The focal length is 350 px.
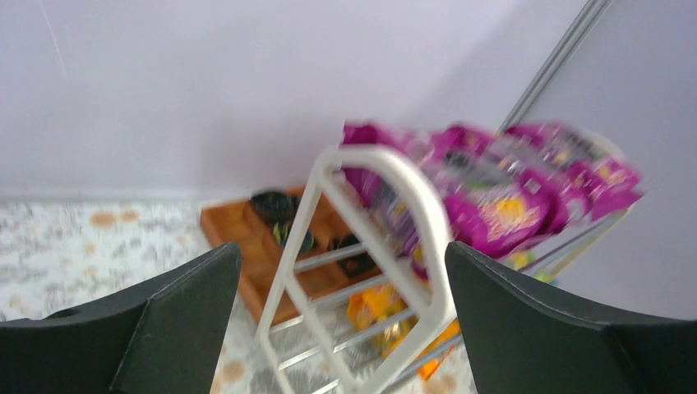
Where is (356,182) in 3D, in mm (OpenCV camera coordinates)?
(6, -18, 338)

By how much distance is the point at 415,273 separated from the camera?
10.89 inches

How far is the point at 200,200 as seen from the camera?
0.74 m

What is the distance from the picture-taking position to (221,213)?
2.259 feet

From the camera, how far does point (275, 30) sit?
1.904ft

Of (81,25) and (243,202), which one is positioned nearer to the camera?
(81,25)

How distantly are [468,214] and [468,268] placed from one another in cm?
13.9

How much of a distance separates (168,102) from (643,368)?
2.212ft

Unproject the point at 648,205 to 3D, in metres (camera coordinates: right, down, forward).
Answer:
(0.607, 0.009, 0.709)

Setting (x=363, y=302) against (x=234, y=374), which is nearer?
(x=234, y=374)

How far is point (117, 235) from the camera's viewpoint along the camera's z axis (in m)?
0.61

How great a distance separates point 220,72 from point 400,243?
0.47 metres

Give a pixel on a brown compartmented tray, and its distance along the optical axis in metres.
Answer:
(246,238), 0.665 metres

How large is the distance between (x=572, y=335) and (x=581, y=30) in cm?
97.1

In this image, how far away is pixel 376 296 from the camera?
1.876ft

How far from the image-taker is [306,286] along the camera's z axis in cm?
65.0

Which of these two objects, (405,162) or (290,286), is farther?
(290,286)

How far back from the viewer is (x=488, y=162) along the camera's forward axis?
0.34 metres
